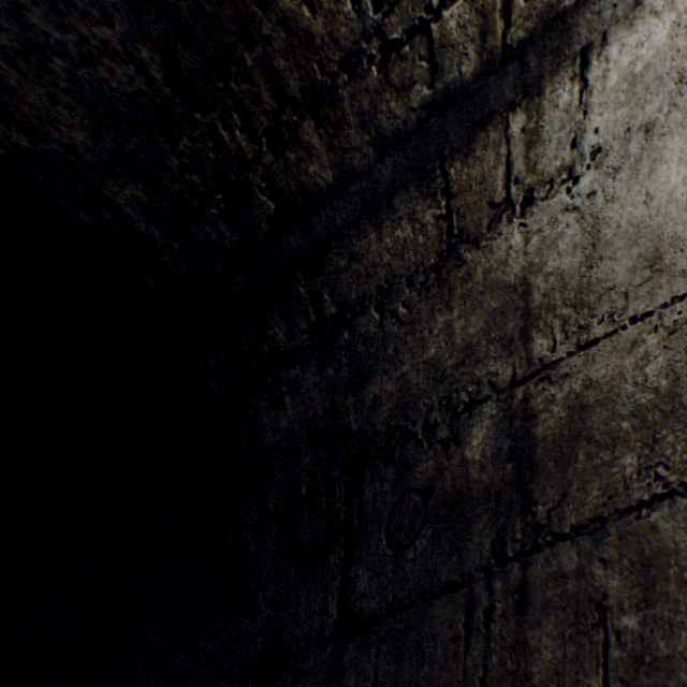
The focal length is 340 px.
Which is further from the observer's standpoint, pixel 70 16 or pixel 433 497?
pixel 433 497

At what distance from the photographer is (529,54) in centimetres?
49

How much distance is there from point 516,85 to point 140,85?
52 centimetres

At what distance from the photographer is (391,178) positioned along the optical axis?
0.55m

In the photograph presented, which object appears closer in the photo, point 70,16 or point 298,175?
point 70,16

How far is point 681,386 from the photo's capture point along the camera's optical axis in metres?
0.59

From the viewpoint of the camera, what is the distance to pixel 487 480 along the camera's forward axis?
0.67 m

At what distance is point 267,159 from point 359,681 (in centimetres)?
98

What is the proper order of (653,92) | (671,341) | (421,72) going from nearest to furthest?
(421,72) → (653,92) → (671,341)

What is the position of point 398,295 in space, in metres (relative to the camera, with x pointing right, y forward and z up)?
(0.11, 0.66, 0.09)

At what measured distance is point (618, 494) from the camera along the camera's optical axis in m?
0.59

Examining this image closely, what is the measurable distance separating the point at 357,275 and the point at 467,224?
21 cm

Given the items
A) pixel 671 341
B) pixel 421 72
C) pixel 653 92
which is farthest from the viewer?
pixel 671 341

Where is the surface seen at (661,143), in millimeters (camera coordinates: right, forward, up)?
(514, 555, 324)

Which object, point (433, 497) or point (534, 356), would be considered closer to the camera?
point (534, 356)

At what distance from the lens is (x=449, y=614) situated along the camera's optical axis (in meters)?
0.65

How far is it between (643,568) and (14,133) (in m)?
1.11

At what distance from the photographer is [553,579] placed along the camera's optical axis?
60 cm

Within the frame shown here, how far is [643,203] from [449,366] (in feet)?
1.39

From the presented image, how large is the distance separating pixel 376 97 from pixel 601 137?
0.37 m

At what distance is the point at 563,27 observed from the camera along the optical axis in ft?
1.56

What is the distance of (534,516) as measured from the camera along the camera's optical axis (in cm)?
63

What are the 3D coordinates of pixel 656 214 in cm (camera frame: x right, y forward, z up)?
(53, 58, 22)
